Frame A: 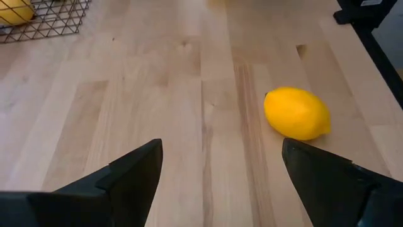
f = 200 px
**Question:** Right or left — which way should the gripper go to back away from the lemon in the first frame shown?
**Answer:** Left.

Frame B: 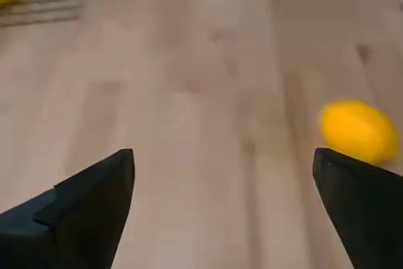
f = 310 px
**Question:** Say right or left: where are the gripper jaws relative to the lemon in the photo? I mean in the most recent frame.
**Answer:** Left.

